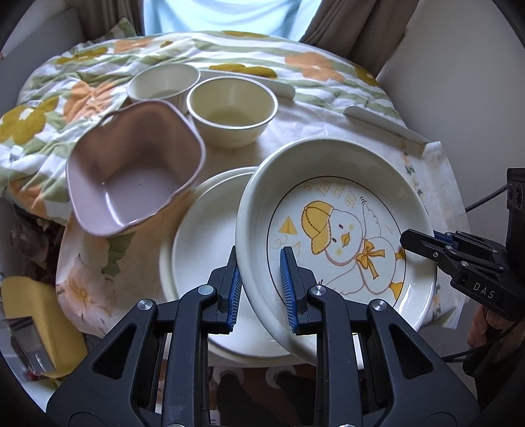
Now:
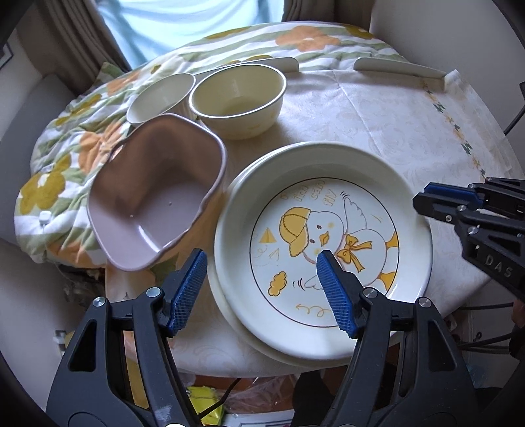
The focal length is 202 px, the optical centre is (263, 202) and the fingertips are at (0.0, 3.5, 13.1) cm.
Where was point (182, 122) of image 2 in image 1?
[174, 115]
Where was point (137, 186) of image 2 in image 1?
[116, 157]
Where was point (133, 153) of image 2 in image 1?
[122, 126]
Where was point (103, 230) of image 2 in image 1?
[75, 188]
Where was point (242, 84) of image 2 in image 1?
[238, 96]
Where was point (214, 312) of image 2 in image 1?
[156, 288]
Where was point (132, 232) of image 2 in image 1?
[99, 199]
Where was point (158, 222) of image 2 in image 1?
[126, 197]
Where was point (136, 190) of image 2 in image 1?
[113, 161]
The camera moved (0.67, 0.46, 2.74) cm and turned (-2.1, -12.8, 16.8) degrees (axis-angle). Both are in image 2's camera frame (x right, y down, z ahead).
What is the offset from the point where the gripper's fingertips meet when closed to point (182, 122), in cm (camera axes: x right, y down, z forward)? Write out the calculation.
In image 1: (174, 115)
Lens distortion: too large to triangulate
Depth by eye: about 19.9 cm
Right of the camera: about -9.0 cm
Down from the camera: about -8.9 cm
Offset = (right, down, depth) - fingertips = (-9.0, -8.9, 19.9) - (0.0, 3.5, 13.1) = (-9.0, -12.4, 6.8) cm
Would the fingertips close on that exact spot? no
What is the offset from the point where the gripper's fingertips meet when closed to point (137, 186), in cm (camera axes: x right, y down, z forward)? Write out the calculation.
In image 1: (116, 157)
Lens distortion: too large to triangulate
Depth by eye: about 23.0 cm
Right of the camera: about -16.6 cm
Down from the camera: about -2.2 cm
Offset = (right, down, depth) - fingertips = (-16.6, -2.2, 23.0) - (0.0, 3.5, 13.1) = (-16.6, -5.7, 9.9) cm
Would the fingertips close on that exact spot? no
